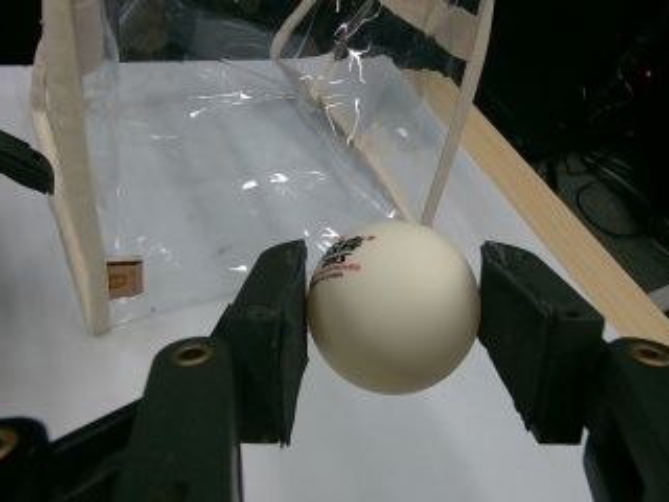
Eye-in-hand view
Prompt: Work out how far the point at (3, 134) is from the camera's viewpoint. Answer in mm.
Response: 217 millimeters from the camera.

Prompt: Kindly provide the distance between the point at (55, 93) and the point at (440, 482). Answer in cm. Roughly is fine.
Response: It's about 27 centimeters.

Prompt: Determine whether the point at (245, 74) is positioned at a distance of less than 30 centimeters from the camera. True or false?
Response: False.

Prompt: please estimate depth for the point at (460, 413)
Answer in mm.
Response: It's roughly 290 millimeters from the lens.

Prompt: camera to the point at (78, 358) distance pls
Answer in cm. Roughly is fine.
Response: The camera is 26 centimeters from the point at (78, 358).

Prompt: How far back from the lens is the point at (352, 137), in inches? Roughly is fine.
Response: Around 17 inches.

